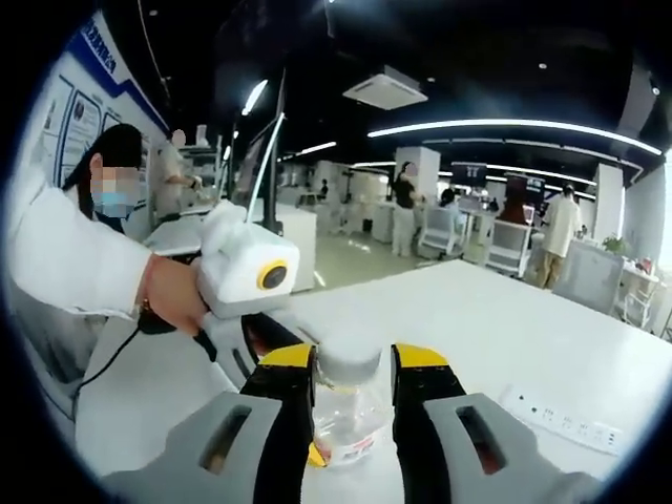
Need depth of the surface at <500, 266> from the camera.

approx. 1.912 m

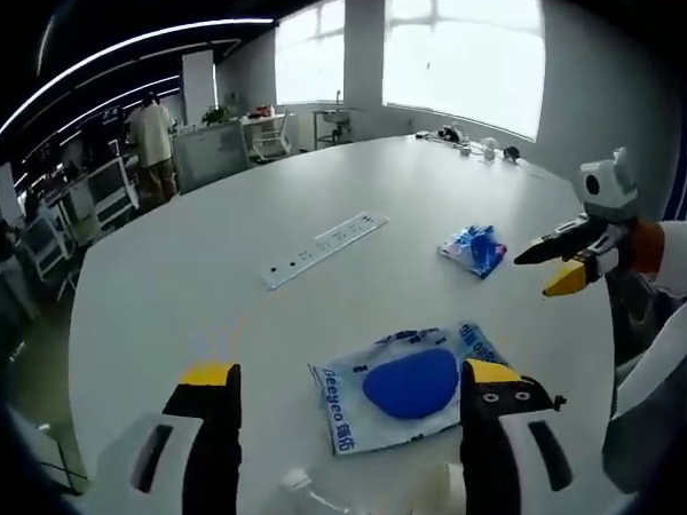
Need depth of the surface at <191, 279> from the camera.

approx. 0.365 m

